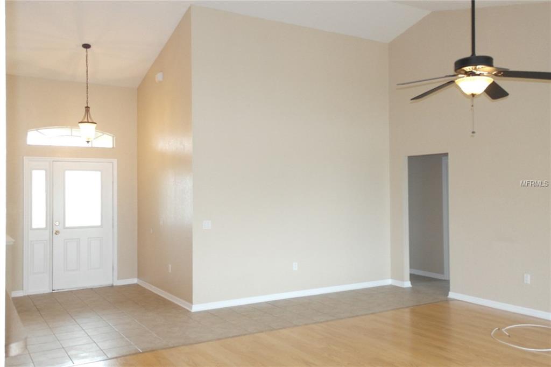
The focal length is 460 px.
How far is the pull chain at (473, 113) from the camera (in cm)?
358.0
